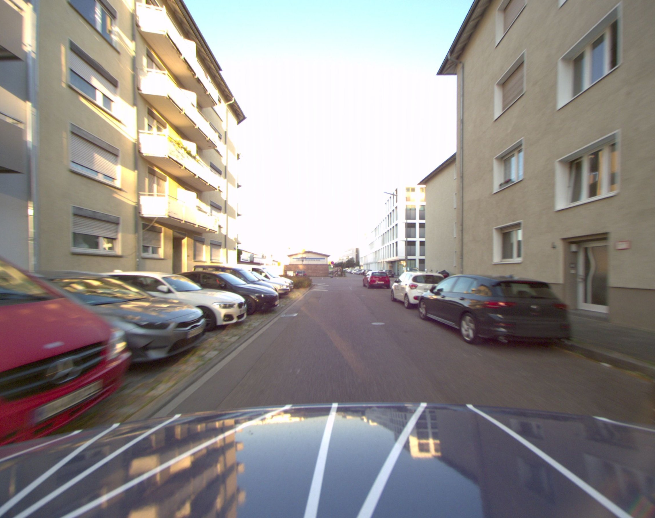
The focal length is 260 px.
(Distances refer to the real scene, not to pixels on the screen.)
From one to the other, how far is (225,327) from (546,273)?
9.94 meters

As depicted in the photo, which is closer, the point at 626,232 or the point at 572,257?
the point at 626,232

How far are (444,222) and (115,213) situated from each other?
26226 mm

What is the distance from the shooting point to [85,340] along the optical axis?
279 centimetres

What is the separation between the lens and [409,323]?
8128mm

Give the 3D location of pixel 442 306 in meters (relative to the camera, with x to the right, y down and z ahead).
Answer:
(2.91, 1.22, 6.46)

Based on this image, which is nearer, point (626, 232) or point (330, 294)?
point (626, 232)

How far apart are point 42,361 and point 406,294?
9813 mm

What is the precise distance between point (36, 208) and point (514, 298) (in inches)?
506

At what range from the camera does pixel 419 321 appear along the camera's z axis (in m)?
8.55

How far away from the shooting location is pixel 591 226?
270 inches

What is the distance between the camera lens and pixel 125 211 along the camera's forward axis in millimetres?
11529

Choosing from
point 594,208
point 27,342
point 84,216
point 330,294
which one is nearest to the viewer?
point 27,342

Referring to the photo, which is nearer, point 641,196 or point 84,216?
point 641,196

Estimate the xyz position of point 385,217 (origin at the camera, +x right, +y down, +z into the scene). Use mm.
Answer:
(13968, -9742, 62797)

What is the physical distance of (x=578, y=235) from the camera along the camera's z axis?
7.22m

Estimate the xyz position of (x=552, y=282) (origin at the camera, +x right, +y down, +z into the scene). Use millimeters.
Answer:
(7142, 771, 8051)

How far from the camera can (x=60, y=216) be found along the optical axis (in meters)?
8.88

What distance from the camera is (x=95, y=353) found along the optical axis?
2.71 meters

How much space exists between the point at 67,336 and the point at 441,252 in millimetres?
28938

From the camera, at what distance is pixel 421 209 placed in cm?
4983

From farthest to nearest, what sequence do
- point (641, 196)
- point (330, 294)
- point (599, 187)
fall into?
1. point (330, 294)
2. point (599, 187)
3. point (641, 196)

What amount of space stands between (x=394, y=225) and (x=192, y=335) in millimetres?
52989
